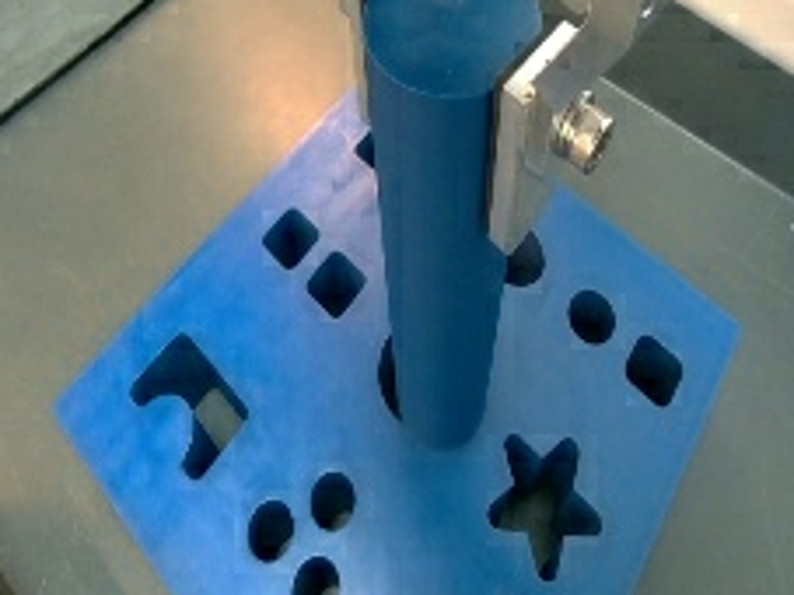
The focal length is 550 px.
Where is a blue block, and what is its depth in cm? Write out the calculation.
Location: (610, 365)
Endpoints: (126, 328), (646, 555)
Size in the image = √((646 - 126)² + (555 - 328)²) = 567 px
Physical size ≈ 24.1 cm
Depth = focal length × physical size / size in the image = 550 × 24.1 / 567 = 23.4 cm
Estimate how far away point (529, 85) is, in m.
0.107
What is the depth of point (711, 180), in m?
0.361
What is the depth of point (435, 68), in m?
0.112
